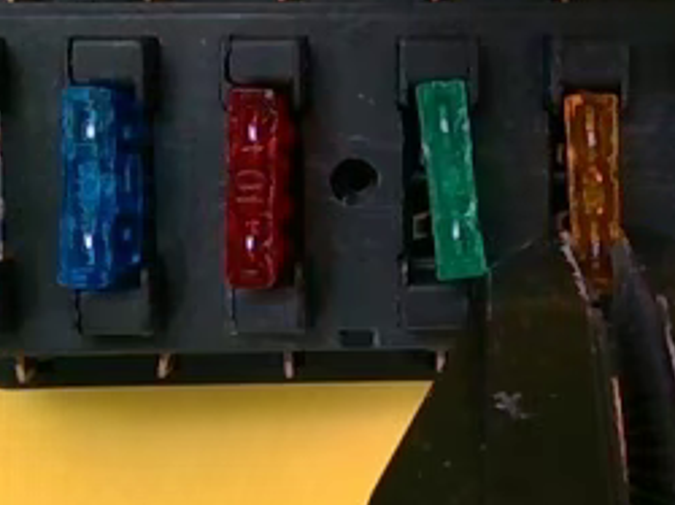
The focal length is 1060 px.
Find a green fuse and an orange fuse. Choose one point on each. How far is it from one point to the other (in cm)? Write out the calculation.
Green fuse: at (441, 101), depth: about 11.2 cm
Orange fuse: at (592, 114), depth: about 11.3 cm
Difference across the image: about 1.6 cm
Depth difference = 11.3 - 11.2 = 0.1 cm
Distance = sqrt(difference across the image^2 + depth difference^2) = sqrt(1.6^2 + 0.1^2) = 1.6 cm
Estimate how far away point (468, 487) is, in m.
0.06
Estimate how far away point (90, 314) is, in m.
0.11
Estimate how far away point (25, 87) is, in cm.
11.3
